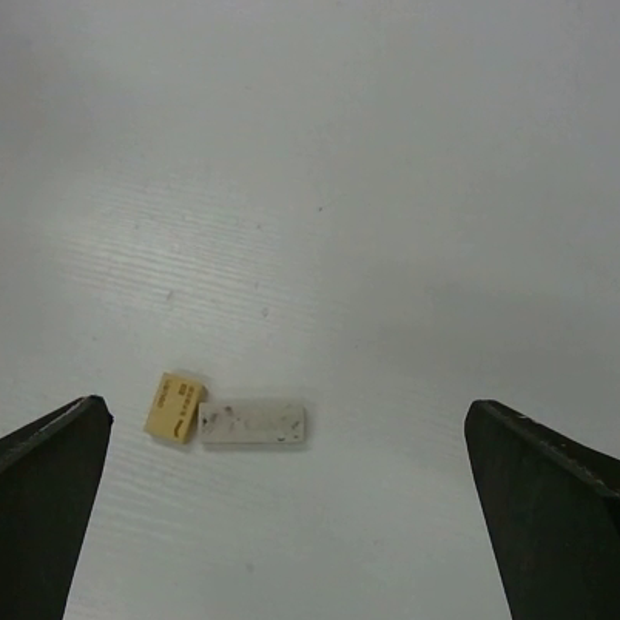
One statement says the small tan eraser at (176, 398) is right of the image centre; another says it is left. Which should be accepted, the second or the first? The second.
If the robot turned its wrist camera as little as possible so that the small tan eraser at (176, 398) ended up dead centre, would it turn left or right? Left.
